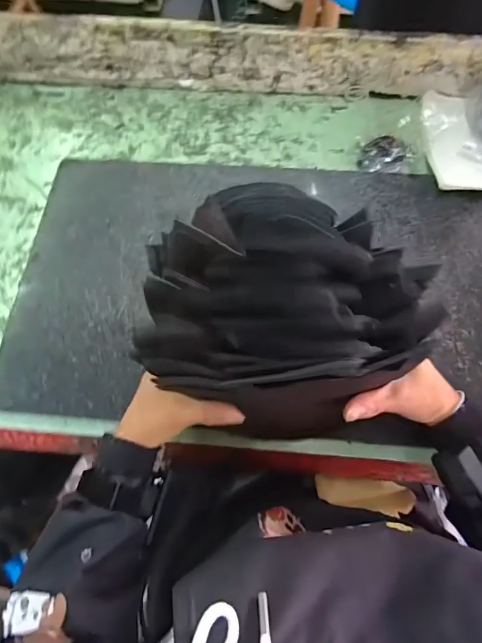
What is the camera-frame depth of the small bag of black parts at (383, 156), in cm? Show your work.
Edges: (358, 155), (409, 155)
True size across the view ~ 7.2 cm
Size in pixels = 409 - 358 = 51 px
Focal length ~ 410 px
Depth = focal length * true size / size in pixels = 410 * 7.2 / 51 = 57.9 cm
